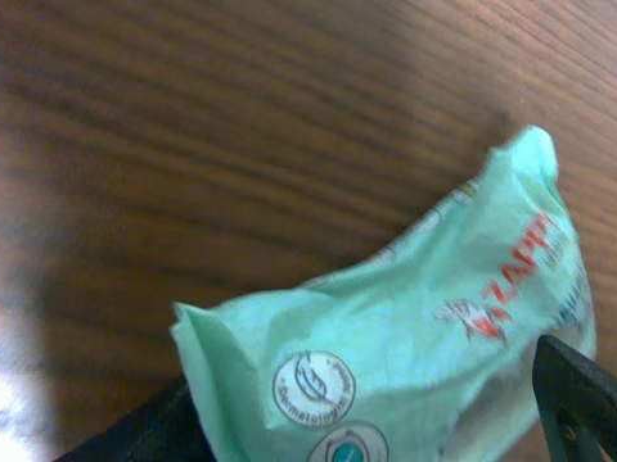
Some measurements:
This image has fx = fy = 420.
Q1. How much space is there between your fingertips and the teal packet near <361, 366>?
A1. roughly 1.1 centimeters

